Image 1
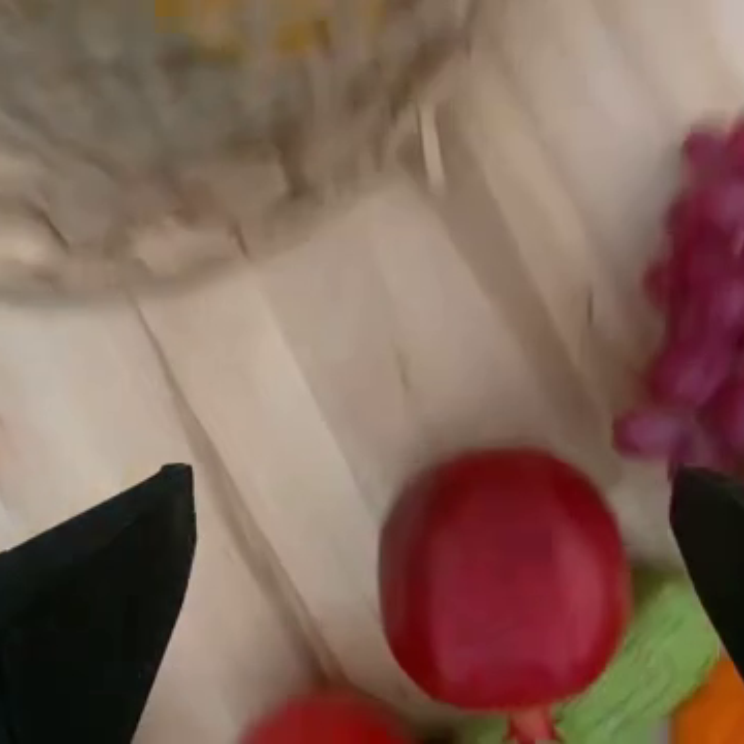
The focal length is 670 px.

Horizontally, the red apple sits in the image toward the right.
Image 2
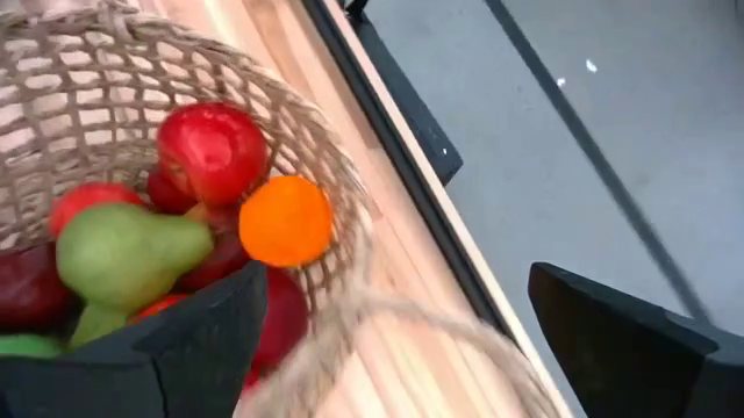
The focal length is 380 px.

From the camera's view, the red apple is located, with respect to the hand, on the left.
